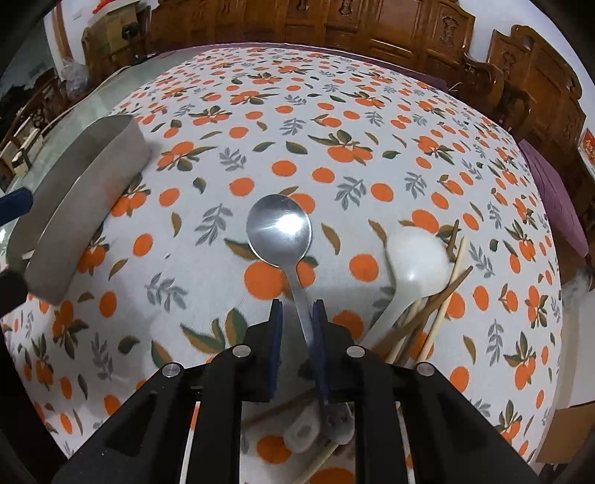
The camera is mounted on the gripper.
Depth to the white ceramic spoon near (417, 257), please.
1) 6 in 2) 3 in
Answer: 1
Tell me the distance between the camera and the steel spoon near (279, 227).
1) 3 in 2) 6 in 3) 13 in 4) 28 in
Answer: 2
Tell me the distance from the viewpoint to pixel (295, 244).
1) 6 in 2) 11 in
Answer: 1
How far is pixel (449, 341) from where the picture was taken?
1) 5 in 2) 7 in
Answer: 1
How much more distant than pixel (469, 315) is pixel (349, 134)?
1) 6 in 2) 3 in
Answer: 2
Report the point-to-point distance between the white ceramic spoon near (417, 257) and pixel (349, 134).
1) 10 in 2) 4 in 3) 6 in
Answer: 3
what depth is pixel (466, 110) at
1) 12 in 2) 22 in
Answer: 1
